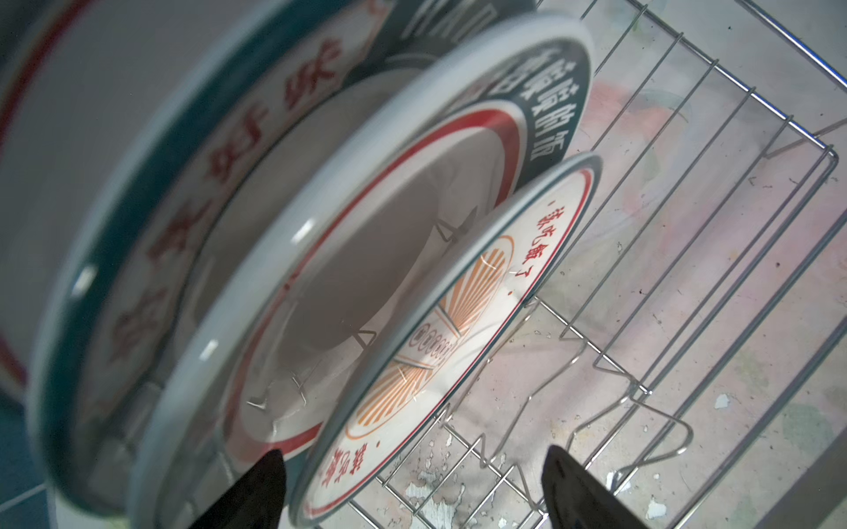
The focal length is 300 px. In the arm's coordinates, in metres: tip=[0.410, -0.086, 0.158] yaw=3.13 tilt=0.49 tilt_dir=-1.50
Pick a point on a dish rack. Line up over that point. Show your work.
Dish rack: pixel (386, 505)
Where the gripper would land: (414, 394)
Error right in the image ~ -0.027 m
Error up in the image ~ -0.114 m
Image right, in the arm's axes = (cos(yaw), sin(yaw)) = (cos(3.13), sin(3.13)) = (-1.000, 0.012)
Image up, in the arm's axes = (-sin(yaw), cos(yaw)) = (-0.012, -1.000)
Move = error right * image right + error up * image up = -0.027 * (-1.000, 0.012) + (-0.114) * (-0.012, -1.000) = (0.028, 0.114) m
New position = tip + move = (0.410, -0.086) + (0.028, 0.114) = (0.438, 0.028) m
Length of the move = sqrt(0.028**2 + 0.114**2) = 0.117 m
Lined up already (within 0.02 m)? 0.117 >= 0.02, so no
